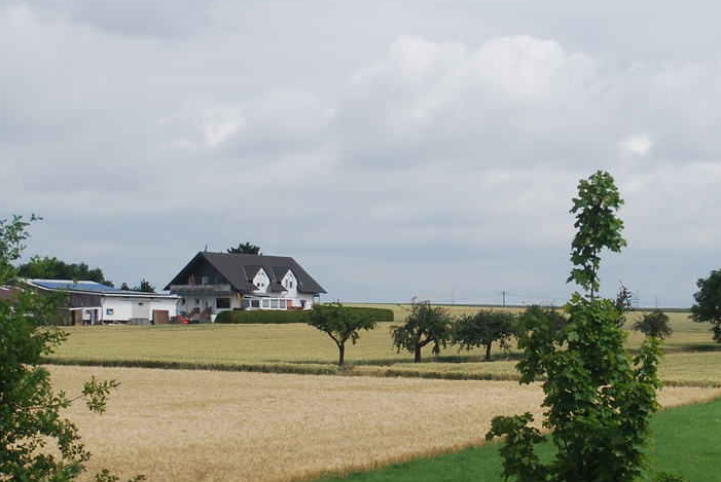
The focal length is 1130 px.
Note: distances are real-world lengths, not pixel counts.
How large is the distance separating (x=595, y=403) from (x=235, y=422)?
3979 centimetres

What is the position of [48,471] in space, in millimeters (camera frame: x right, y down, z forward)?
(-2922, 2204, 11241)

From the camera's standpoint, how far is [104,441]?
133 ft

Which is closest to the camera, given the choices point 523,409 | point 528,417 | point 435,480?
point 528,417

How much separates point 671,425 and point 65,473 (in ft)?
130

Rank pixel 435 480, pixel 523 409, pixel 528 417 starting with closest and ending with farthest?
pixel 528 417 → pixel 435 480 → pixel 523 409

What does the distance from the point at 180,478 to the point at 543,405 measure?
2468cm

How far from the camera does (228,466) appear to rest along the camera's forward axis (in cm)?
3426

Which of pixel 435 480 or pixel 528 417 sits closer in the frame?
pixel 528 417

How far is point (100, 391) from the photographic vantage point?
40.3 ft

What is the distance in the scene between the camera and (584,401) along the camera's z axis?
8.37 m

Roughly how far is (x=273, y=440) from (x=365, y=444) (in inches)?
132

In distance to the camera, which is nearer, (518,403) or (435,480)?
(435,480)

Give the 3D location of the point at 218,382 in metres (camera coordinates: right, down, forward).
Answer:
(-8.16, 8.38, 68.11)

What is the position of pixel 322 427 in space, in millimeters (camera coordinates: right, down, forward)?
(-1454, 7436, 45551)

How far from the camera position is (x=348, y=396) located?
58.8 metres

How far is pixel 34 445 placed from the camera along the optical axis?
11.9 metres

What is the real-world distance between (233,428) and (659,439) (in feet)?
54.3

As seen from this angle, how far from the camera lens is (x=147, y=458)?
3588 centimetres

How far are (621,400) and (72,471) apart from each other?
18.5 ft

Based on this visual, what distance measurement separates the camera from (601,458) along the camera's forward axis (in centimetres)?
831

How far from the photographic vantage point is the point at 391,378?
7098cm

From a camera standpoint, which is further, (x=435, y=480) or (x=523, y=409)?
(x=523, y=409)
